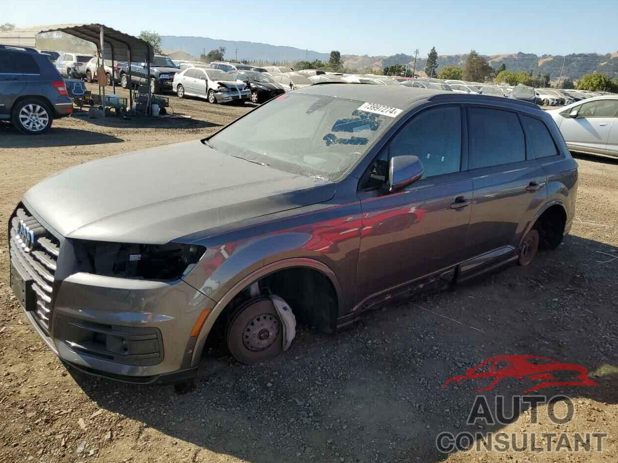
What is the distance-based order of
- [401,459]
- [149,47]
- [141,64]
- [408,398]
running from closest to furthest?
[401,459]
[408,398]
[149,47]
[141,64]

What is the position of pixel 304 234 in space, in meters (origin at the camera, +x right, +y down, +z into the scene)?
(-0.02, 0.02, 2.89)

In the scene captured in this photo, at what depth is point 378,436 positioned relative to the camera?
2.70m

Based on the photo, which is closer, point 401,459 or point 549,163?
point 401,459

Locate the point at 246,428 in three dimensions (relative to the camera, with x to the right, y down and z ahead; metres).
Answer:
(-0.35, 1.09, 2.68)

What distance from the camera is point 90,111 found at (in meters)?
14.8

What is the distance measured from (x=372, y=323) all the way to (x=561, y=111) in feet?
39.6

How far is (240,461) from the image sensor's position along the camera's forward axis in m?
2.47

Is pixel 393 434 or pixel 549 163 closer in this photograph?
pixel 393 434

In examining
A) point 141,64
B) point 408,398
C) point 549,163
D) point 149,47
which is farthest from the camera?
point 141,64

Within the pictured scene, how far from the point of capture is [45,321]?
266cm

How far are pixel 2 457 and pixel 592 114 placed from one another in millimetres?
14246

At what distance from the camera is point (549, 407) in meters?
3.10

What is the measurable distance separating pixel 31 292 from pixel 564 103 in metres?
42.1

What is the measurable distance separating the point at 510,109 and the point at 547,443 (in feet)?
9.49

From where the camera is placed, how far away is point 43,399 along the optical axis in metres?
2.74

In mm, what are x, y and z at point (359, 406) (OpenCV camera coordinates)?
(303, 1062, 2925)

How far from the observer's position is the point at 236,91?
20.8 meters

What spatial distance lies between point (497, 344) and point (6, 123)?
13.1 m

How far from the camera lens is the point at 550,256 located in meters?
5.64

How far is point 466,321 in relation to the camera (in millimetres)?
4054

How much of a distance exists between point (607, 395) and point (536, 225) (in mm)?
2335

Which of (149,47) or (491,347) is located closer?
(491,347)
